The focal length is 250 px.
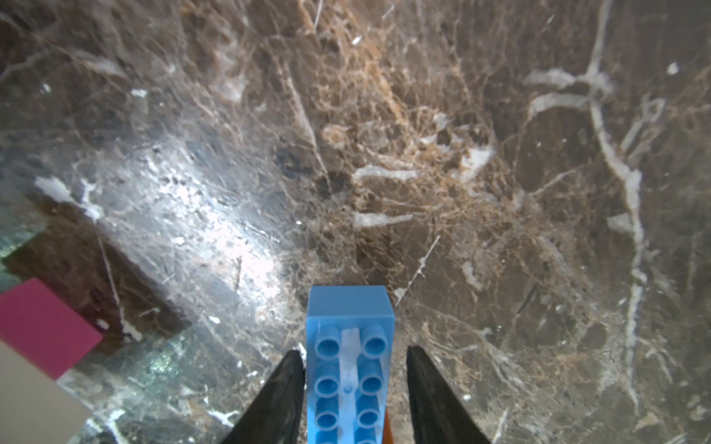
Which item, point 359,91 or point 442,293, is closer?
point 359,91

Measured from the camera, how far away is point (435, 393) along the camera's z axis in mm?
72

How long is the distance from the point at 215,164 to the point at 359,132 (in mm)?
51

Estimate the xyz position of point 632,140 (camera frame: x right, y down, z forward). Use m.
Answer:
(0.110, -0.030, 0.098)

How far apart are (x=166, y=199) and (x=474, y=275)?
125 mm

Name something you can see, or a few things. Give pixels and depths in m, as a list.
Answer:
- light blue brick (348, 307): 0.091 m

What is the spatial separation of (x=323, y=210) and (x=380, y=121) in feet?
0.119

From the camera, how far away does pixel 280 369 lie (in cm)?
8.2

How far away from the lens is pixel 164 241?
93 millimetres

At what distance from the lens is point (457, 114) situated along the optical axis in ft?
0.292

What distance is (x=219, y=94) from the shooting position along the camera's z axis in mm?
80

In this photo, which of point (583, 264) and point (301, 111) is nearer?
point (301, 111)

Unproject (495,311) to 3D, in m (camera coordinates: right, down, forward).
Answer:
(0.066, 0.039, 0.117)

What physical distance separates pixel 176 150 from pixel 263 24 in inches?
1.87

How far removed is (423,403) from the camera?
77 millimetres

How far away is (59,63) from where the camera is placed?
74 mm

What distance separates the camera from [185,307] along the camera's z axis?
10.2 cm
